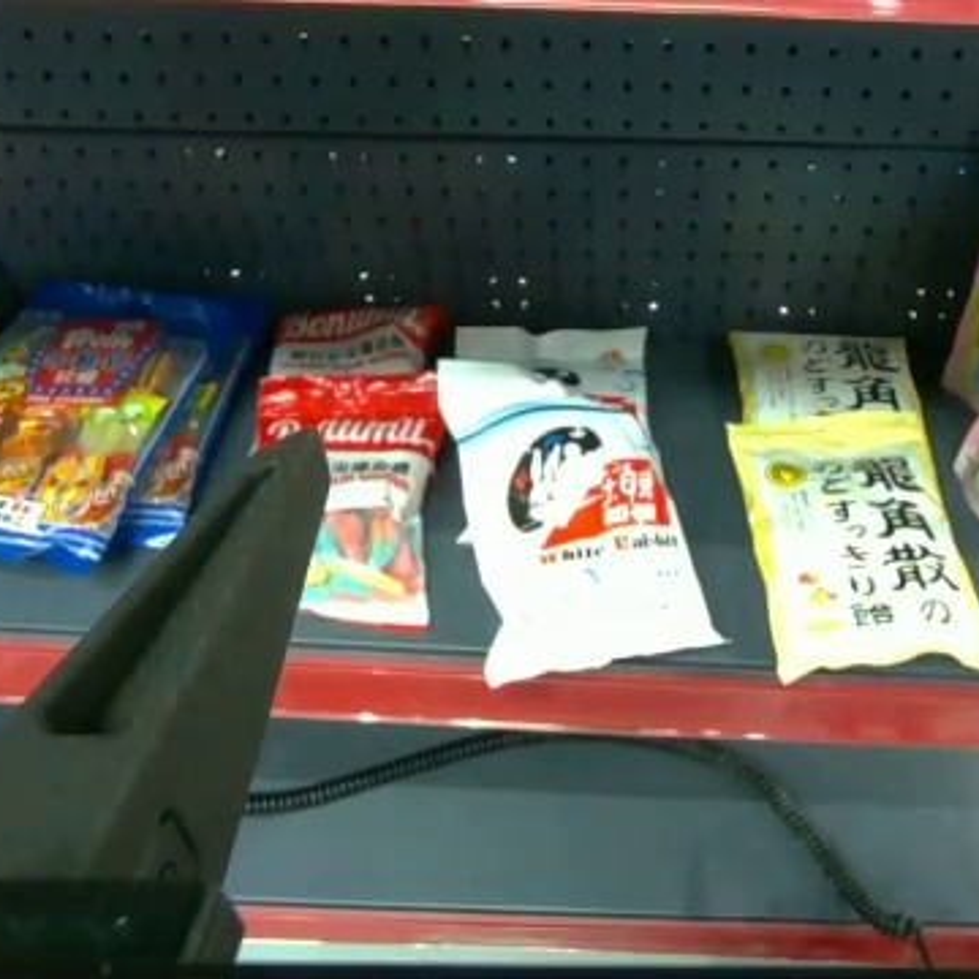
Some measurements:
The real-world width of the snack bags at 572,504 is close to 4 inches.
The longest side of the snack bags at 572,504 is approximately 6 inches.
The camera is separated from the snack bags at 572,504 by 19 inches.
